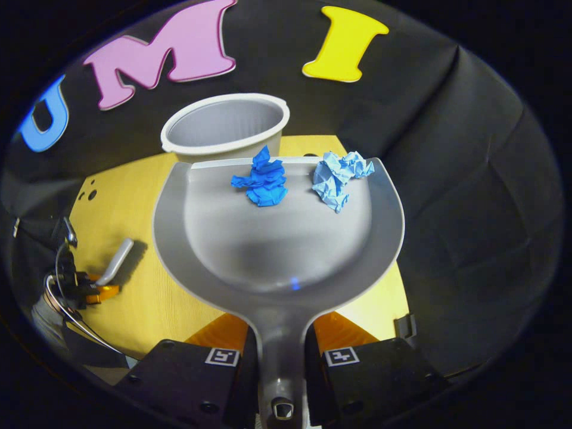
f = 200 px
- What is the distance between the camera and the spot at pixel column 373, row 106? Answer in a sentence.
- Its depth is about 45.4 cm.
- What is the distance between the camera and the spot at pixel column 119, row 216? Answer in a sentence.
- Its depth is about 42.6 cm.
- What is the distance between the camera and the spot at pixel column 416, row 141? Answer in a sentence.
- Its depth is about 51.0 cm.
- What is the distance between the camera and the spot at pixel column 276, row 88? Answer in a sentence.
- Its depth is about 37.3 cm.
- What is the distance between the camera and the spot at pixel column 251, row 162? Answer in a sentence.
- Its depth is about 17.7 cm.
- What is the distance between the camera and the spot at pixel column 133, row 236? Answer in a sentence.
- Its depth is about 40.4 cm.
